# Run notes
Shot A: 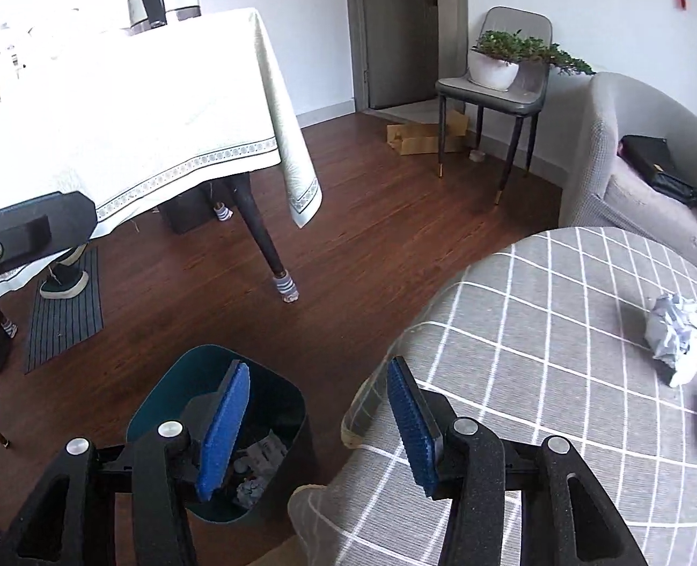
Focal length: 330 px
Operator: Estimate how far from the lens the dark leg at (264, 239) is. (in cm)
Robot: 76.2 centimetres.
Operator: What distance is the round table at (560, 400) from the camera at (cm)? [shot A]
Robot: 14.5 centimetres.
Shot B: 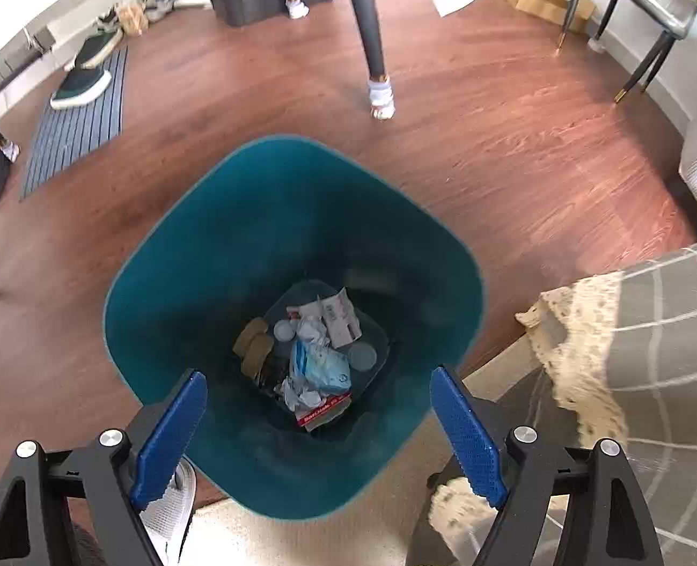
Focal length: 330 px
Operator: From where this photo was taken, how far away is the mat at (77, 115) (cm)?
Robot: 64.0 centimetres.
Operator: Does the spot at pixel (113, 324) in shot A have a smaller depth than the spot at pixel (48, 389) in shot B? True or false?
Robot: False.
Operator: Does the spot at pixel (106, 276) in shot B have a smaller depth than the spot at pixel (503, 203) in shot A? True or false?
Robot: True.
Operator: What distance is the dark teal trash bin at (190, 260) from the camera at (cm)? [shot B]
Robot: 26.3 centimetres.
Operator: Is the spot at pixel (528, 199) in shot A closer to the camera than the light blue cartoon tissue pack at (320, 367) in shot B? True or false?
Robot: False.
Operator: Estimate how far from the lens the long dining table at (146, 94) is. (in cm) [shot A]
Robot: 35.8 centimetres.
